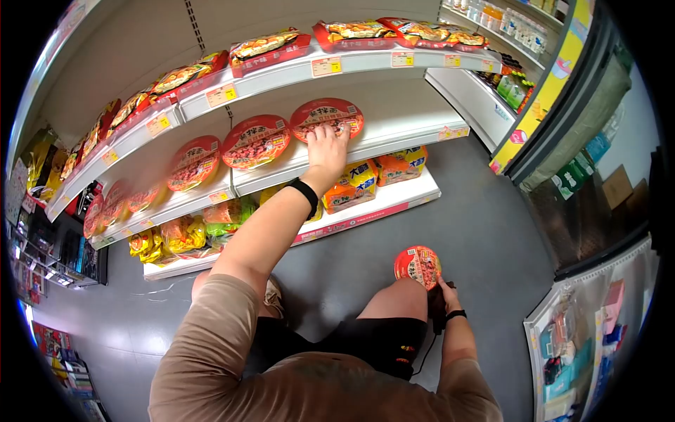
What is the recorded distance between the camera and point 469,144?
4.026ft

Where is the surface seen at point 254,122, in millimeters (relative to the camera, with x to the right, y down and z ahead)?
(-223, -217, 538)

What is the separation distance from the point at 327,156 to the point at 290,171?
144 mm

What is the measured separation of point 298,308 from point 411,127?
78.9 cm

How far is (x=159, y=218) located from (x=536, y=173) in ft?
6.220

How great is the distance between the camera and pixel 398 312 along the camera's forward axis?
51.7 cm

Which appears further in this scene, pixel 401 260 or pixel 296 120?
pixel 401 260

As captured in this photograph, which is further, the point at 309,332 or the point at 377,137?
the point at 309,332

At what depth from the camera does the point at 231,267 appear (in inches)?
10.13

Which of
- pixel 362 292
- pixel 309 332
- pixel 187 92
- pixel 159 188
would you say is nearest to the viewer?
pixel 187 92

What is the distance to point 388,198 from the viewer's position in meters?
0.903

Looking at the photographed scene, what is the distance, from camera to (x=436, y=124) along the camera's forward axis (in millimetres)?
588

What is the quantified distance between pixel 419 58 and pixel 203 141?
1.895 feet

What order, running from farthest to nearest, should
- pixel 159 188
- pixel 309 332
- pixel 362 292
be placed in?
pixel 362 292, pixel 309 332, pixel 159 188

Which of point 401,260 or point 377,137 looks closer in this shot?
point 377,137

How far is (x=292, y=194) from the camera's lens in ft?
1.195

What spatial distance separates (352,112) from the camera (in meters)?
0.543

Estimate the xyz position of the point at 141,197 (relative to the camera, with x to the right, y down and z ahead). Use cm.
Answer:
(-55.1, -1.1, 43.0)

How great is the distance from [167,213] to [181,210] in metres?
0.053

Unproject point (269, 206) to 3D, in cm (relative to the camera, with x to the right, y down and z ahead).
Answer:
(-10.8, 0.9, 34.0)

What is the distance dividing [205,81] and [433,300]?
0.903m

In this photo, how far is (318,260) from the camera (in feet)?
2.947

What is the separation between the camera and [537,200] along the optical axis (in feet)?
3.482
